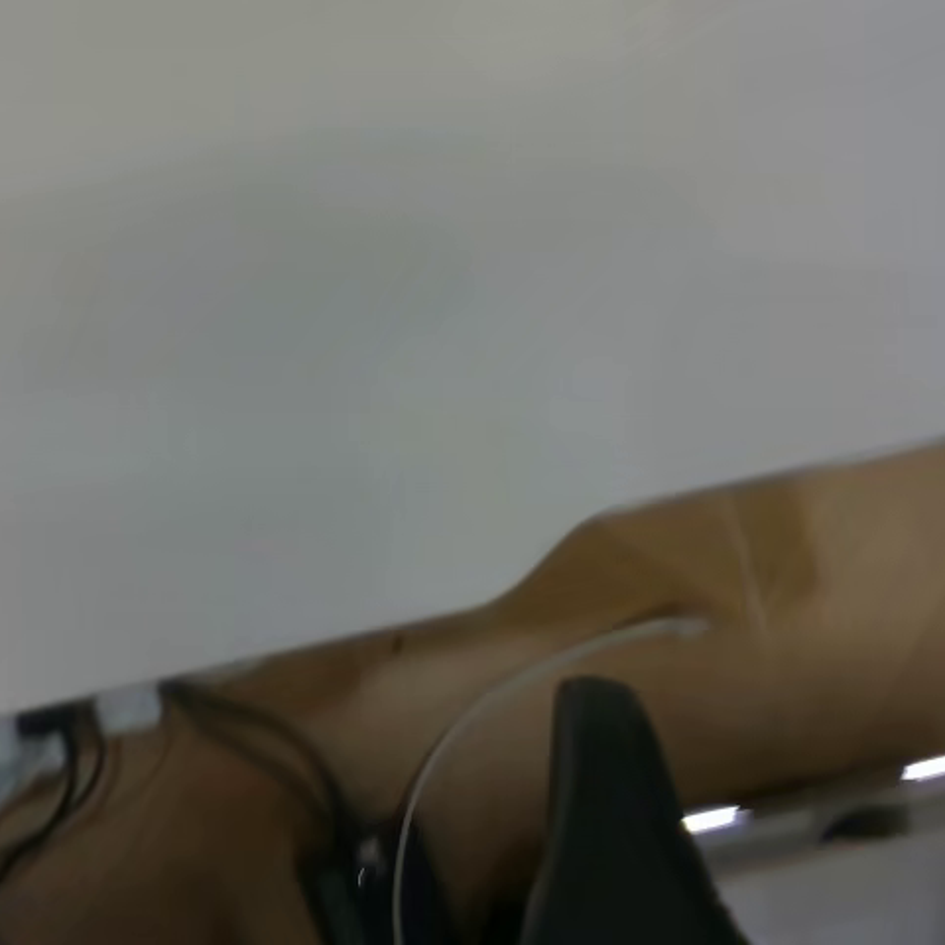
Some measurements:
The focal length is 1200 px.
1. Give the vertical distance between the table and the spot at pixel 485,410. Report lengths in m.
0.000m
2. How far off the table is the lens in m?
0.450m
